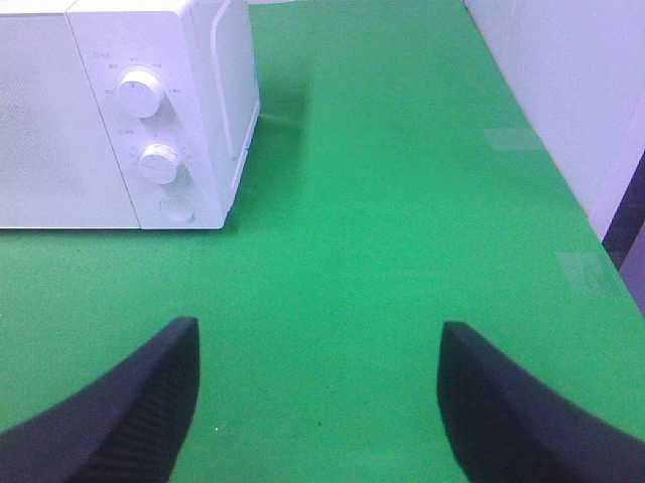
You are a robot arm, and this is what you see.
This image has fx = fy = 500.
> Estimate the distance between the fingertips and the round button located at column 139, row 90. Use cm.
37.9cm, roughly.
